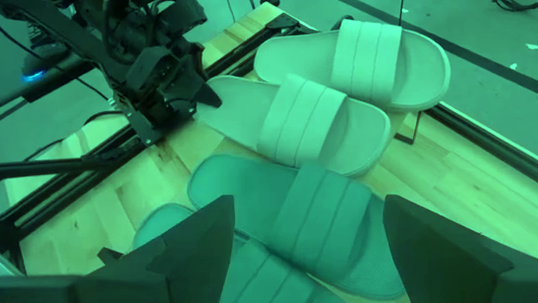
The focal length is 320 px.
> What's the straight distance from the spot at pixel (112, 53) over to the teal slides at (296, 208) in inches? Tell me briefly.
It comes to 11.9 in.
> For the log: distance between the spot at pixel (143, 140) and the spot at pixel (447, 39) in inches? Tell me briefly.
About 68.1 in, straight-line.
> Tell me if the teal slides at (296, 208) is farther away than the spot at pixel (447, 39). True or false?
false
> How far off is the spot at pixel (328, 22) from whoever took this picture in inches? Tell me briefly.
Close to 80.2 in.
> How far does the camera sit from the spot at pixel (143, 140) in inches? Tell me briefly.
Somewhere near 26.0 in.
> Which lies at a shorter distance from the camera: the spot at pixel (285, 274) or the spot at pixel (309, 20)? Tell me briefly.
Going with the spot at pixel (285, 274).
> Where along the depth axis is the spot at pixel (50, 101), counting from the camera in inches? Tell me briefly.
Maybe 91.1 in.
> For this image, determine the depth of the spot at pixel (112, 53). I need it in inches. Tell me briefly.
About 16.0 in.
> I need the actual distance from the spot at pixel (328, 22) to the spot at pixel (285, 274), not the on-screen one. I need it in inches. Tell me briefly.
Estimated: 79.8 in.
